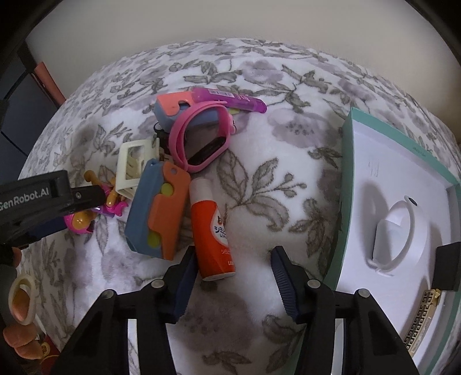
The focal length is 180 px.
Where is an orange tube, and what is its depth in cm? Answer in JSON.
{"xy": [212, 231], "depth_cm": 11.2}
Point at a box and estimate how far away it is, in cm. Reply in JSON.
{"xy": [346, 173], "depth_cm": 12.7}
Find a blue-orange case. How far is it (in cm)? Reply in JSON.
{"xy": [157, 211], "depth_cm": 11.5}
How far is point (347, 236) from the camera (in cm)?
9.3
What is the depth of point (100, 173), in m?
0.171
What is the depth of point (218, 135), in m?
0.160
